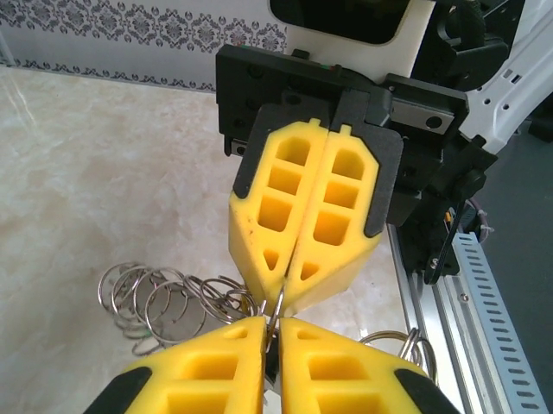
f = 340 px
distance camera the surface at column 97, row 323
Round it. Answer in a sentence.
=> It's roughly 34 cm from the lens.
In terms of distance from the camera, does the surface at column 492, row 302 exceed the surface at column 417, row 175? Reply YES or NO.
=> YES.
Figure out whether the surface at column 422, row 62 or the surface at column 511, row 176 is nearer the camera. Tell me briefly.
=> The surface at column 422, row 62, I think.
